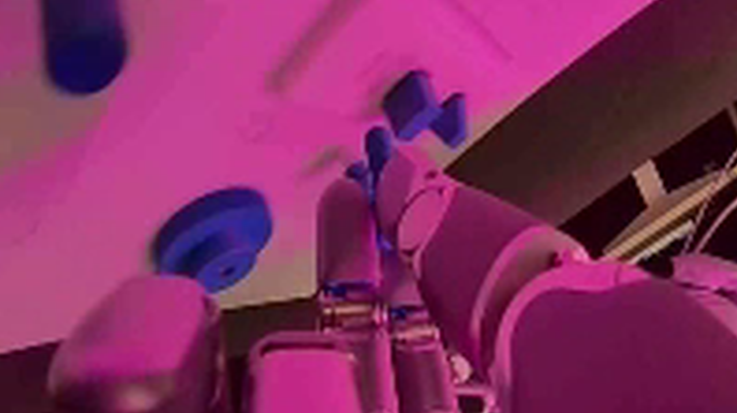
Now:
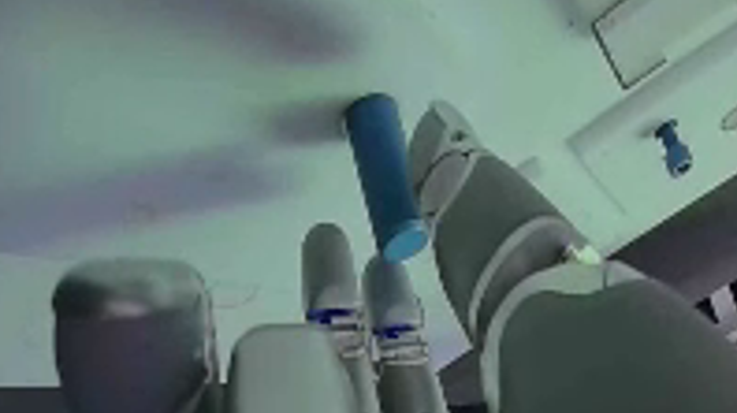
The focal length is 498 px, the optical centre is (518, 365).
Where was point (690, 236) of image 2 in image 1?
[599, 94]
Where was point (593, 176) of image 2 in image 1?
out of view
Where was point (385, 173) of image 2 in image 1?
out of view
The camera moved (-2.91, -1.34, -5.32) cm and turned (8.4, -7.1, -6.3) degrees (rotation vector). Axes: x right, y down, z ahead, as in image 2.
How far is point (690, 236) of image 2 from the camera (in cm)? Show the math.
Match in image 1: (599, 94)
Lens distortion: too large to triangulate
Depth by eye ≈ 42.1 cm
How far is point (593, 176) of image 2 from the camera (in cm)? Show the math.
Match in image 1: out of view, so can't triangulate
Depth by eye ≈ 24.6 cm
